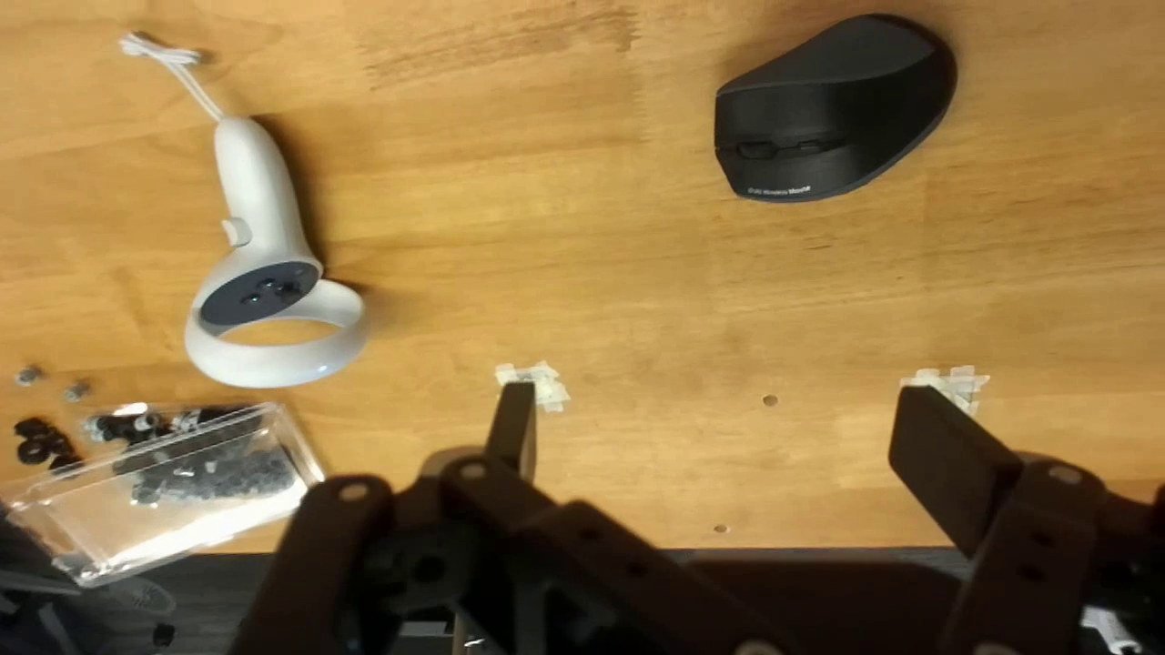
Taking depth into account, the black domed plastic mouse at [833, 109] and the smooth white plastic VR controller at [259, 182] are 0.290 meters apart.
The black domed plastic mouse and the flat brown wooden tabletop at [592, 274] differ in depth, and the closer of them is the black domed plastic mouse.
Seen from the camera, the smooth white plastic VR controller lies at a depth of 0.358 meters.
